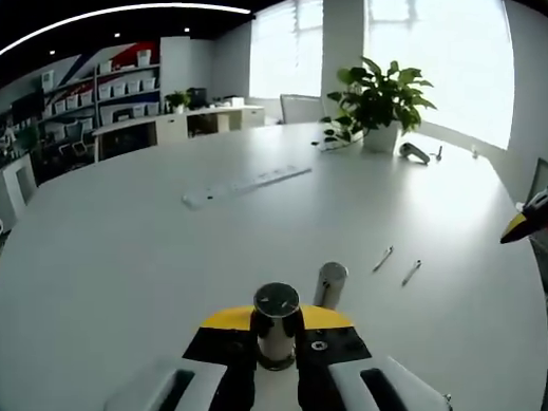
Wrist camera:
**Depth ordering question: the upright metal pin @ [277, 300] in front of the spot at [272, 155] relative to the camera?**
Yes.

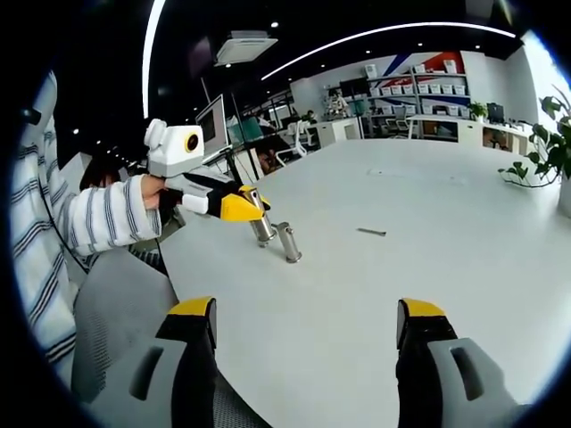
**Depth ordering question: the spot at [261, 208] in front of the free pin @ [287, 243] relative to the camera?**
Yes.

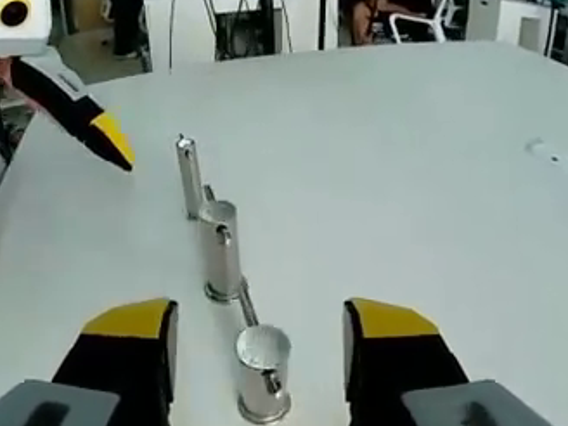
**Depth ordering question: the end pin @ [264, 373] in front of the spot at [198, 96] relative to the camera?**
Yes.

